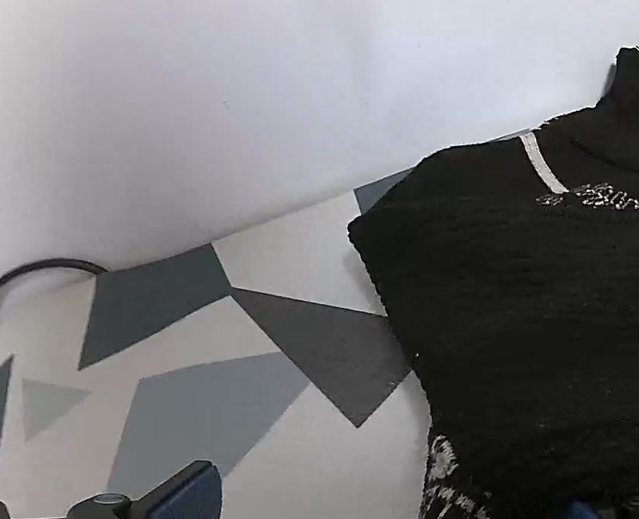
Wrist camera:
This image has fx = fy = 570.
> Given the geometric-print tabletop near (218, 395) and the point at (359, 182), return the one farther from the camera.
the point at (359, 182)
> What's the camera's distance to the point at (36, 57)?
~31.8 centimetres
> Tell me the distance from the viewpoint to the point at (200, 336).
~29.7 centimetres
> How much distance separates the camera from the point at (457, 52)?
~32.9 centimetres
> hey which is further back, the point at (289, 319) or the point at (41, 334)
the point at (41, 334)
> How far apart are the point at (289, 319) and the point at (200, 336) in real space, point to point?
~5.3 centimetres
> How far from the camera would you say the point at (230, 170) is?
~36.6 centimetres
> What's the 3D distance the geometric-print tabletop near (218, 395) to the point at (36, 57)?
~24.3 centimetres
